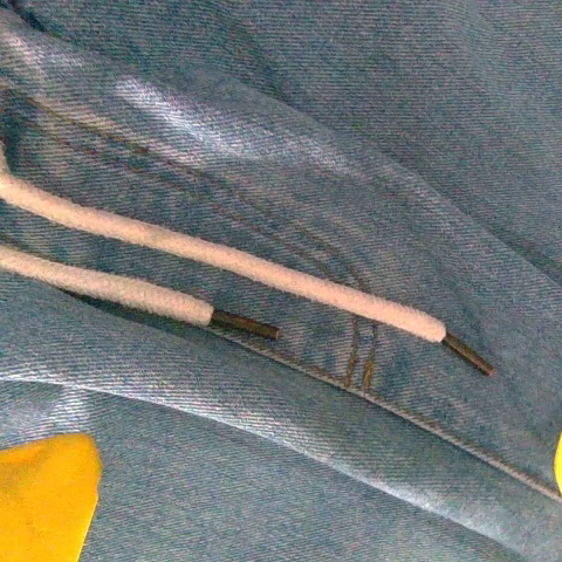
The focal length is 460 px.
**Question:** What distance separates the white drawstring at (172, 240) from the camera in centimeters? Roughly is fine.
**Answer:** 13 centimeters

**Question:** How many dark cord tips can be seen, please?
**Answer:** Two dark tips.

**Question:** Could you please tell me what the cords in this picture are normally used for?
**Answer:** They are normally used to tighten or tie the waistband of a garment.

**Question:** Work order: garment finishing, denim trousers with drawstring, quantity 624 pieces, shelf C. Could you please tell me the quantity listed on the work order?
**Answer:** The quantity listed is 624 pieces.

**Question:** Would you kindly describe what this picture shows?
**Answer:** A close-up of blue denim clothing with two pale cords with dark tips lying across it, and yellow gripper tips at the lower left and right edges.

**Question:** lateral offset of the white drawstring at (172, 240) from the gripper fingers in centimeters? Roughly is fine.
**Answer:** Left: 4 centimeters

